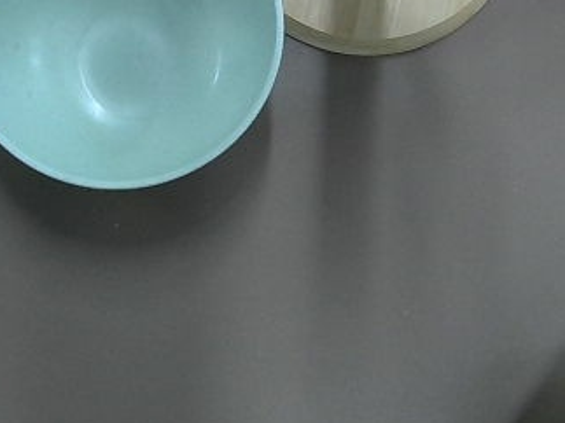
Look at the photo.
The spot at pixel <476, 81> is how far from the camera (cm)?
It's about 38.6 cm away.

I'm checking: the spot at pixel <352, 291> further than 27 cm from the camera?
yes

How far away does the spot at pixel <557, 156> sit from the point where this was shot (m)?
0.385 m, roughly.

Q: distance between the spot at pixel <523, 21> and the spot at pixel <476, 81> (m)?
0.038 m

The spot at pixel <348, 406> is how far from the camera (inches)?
Its depth is about 14.7 in.

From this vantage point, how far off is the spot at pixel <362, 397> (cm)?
Estimated at 37.3 cm.

